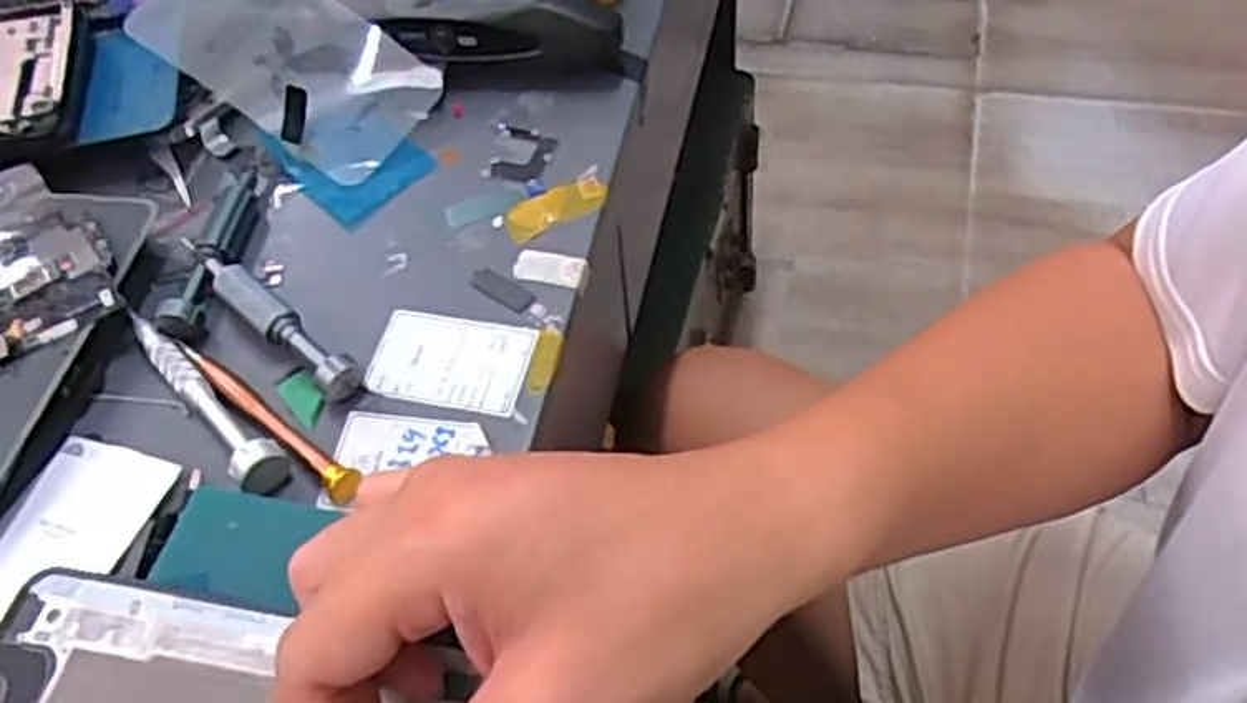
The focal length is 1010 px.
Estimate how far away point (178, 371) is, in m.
0.366
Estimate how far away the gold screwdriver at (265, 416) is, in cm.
36.8
